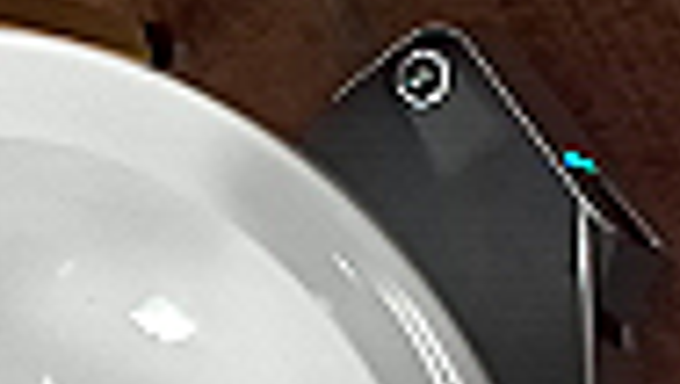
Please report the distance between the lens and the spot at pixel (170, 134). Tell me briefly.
The depth of the spot at pixel (170, 134) is 140 millimetres.

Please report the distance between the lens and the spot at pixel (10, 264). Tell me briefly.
The depth of the spot at pixel (10, 264) is 162 millimetres.

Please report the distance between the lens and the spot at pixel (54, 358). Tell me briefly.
The depth of the spot at pixel (54, 358) is 162 millimetres.

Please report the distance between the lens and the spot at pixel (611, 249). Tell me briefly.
The depth of the spot at pixel (611, 249) is 565 millimetres.

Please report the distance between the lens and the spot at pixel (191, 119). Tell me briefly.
The depth of the spot at pixel (191, 119) is 137 millimetres.

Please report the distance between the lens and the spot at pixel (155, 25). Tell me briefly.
The depth of the spot at pixel (155, 25) is 1193 millimetres.

